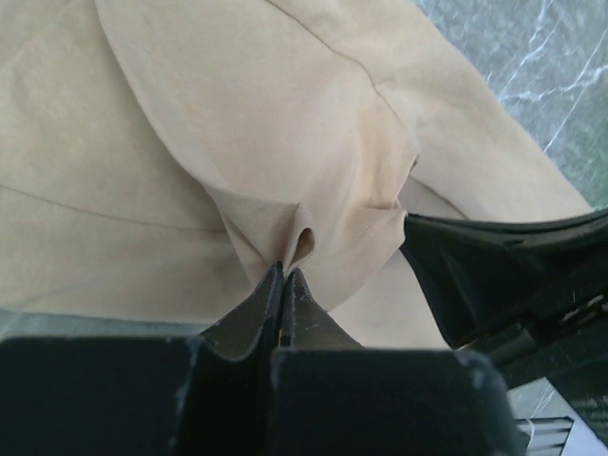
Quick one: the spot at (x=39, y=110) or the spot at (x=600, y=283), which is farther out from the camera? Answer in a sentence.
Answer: The spot at (x=39, y=110), it's more distant.
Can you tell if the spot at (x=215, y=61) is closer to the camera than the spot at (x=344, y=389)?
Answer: No
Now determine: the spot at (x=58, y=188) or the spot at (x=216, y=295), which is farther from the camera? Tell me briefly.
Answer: Farther: the spot at (x=216, y=295)
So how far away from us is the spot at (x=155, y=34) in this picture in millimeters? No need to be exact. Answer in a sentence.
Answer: The depth is 176 millimeters.
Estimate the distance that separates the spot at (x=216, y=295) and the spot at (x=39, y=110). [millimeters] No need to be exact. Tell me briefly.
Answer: Approximately 131 millimeters.
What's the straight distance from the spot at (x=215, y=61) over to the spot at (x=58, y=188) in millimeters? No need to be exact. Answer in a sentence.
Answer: My estimate is 100 millimeters.
